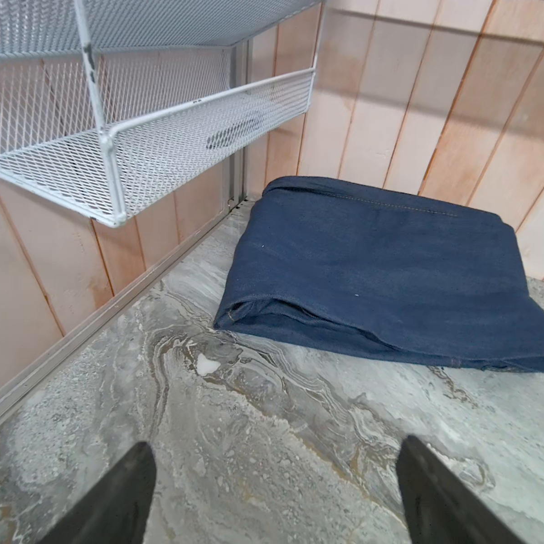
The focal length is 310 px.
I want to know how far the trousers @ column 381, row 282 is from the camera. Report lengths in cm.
roughly 32.0 cm
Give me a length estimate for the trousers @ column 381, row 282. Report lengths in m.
roughly 0.305 m
